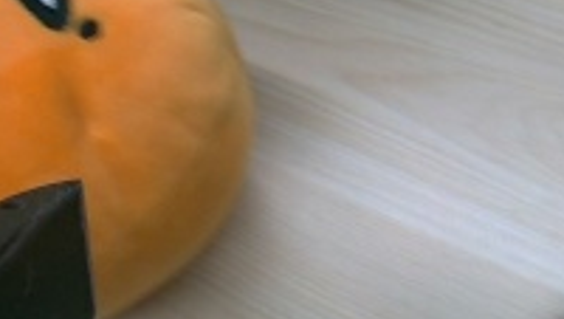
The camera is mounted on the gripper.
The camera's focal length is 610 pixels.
The spot at (167, 179) and the spot at (489, 213): how much farther off is the second one (m)?

Approx. 0.061 m.

Could you work out the distance between the spot at (461, 283) and the spot at (224, 108) (m)?

Approx. 0.106 m.

Checking: how far is the spot at (461, 283) from my camera right now (m)?

Approx. 0.212 m.

I need to know which of the spot at (224, 108) and the spot at (413, 297) is farther from the camera.

The spot at (413, 297).

